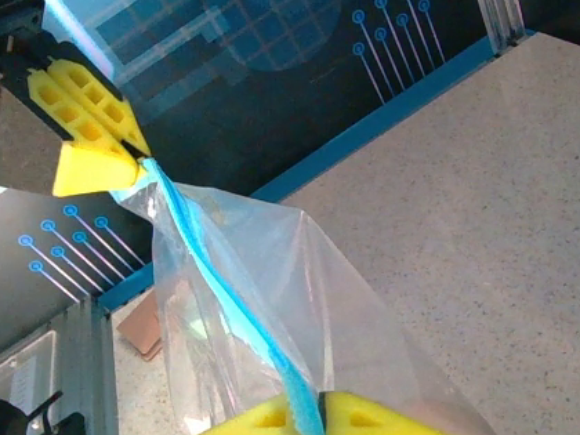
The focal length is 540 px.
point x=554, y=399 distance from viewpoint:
0.388 m.
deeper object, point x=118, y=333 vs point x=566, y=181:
Point x=118, y=333.
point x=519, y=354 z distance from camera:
0.425 m.
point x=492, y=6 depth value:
0.756 m.
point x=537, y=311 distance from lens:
0.443 m.
